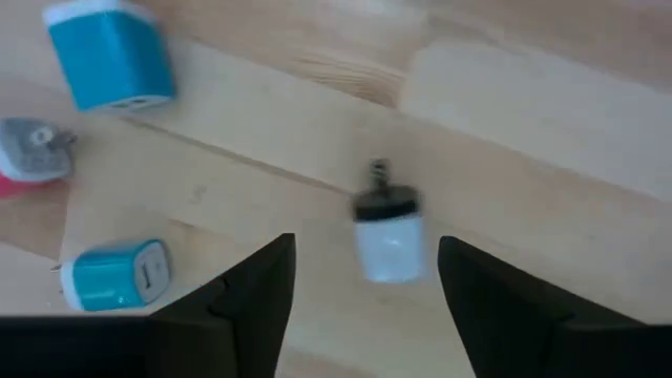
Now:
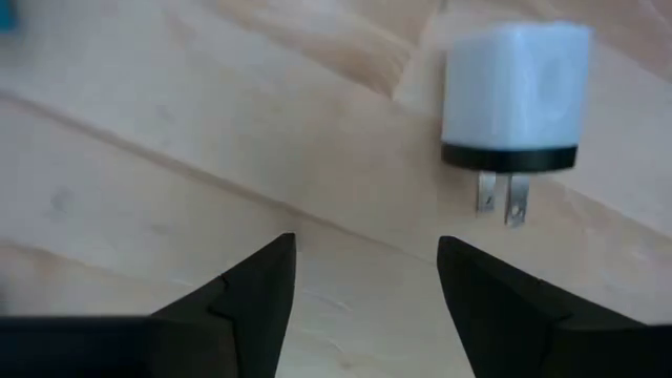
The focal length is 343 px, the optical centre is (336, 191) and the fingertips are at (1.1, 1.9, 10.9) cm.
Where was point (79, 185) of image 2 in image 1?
[209, 182]
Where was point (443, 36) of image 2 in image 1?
[429, 65]
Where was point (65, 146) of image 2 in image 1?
[201, 160]
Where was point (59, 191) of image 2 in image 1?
[198, 187]
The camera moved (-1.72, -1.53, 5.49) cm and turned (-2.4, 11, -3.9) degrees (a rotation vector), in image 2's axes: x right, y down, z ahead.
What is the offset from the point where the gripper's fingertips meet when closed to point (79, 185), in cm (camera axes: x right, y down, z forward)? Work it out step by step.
Match in image 1: (209, 182)
Lens distortion: small
Without the rotation = (209, 182) rotated by (2.4, -11, 3.9) degrees = (128, 154)
Shift in x = 128 - 79 = 49 px
Pixels from centre = 128 - 336 = -208 px
Depth = (focal length * move right - pixels from centre * move ahead) / shift = (343 * (-1.72) - (-208) * 5.49) / 49 = (-589.96 - (-1141.92)) / 49 = 551.96 / 49 = 11.3 cm
Right of the camera = (x - centre x) * depth / focal length = (79 - 336) * 11.3 / 343 = -8.5 cm
Down from the camera = (y - centre y) * depth / focal length = (185 - 191) * 11.3 / 343 = -0.2 cm
Offset = (right, down, depth) - fingertips = (-8.5, -0.2, 11.3) - (1.1, 1.9, 10.9) = (-9.6, -2.1, 0.4) cm
Between the fingers? no
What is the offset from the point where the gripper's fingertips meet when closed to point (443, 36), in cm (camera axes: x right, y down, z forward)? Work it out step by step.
Match in image 1: (429, 65)
Lens distortion: small
Without the rotation = (429, 65) rotated by (2.4, -11, 3.9) degrees = (371, 57)
Shift in x = 371 - 443 = -72 px
Pixels from centre = 371 - 336 = 35 px
Depth = (focal length * move right - pixels from centre * move ahead) / shift = (343 * (-1.72) - 35 * 5.49) / (-72) = (-589.96 - 192.15) / (-72) = -782.11 / (-72) = 10.9 cm
Right of the camera = (x - centre x) * depth / focal length = (443 - 336) * 10.9 / 343 = 3.4 cm
Down from the camera = (y - centre y) * depth / focal length = (36 - 191) * 10.9 / 343 = -4.9 cm
Offset = (right, down, depth) - fingertips = (3.4, -4.9, 10.9) - (1.1, 1.9, 10.9) = (2.3, -6.8, 0.0) cm
Between the fingers? no
